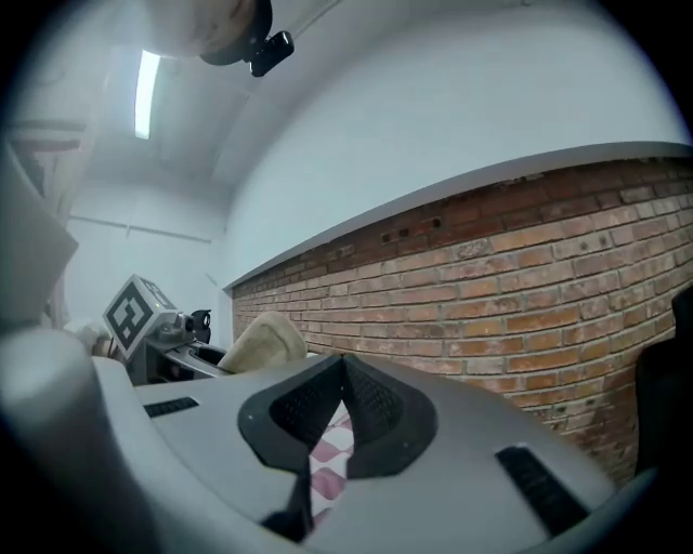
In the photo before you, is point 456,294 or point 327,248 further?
point 327,248

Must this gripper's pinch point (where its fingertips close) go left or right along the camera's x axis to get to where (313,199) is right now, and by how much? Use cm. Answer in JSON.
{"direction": "left", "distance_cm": 16.3}

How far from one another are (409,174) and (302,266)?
734 mm

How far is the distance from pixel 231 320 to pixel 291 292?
1599mm

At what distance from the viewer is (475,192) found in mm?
415

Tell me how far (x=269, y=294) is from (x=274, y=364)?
1.200m

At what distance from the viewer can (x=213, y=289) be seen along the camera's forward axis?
180.1cm

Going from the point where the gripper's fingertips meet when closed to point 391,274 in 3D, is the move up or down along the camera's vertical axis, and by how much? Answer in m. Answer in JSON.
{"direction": "up", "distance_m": 0.061}

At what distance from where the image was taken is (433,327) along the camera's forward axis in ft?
1.555

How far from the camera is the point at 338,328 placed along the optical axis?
2.367ft

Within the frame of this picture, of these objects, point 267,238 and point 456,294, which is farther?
point 267,238

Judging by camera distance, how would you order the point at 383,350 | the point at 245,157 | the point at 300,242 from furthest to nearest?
the point at 245,157
the point at 300,242
the point at 383,350

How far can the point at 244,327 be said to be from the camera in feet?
5.186

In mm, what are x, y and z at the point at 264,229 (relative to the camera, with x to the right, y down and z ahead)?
(-599, -328, 1055)

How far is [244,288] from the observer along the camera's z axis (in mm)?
1659

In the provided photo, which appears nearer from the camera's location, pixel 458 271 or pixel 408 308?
pixel 458 271

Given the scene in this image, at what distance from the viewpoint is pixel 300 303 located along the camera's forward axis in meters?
0.926

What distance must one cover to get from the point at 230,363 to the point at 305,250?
76.6 cm

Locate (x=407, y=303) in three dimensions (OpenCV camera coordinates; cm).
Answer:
(19.7, 9.3, 53.9)

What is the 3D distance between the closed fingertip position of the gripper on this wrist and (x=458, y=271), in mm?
482

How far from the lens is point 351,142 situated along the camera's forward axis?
0.597 metres

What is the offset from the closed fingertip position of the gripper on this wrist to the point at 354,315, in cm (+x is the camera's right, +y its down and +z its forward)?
(2.7, 11.1, 56.8)

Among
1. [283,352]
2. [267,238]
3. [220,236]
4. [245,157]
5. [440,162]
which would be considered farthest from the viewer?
[220,236]

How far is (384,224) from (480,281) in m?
0.394

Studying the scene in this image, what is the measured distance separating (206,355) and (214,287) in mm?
2297

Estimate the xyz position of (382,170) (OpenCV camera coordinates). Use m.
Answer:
(0.110, -0.357, 0.489)

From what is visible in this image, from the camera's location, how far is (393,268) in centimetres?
58.5
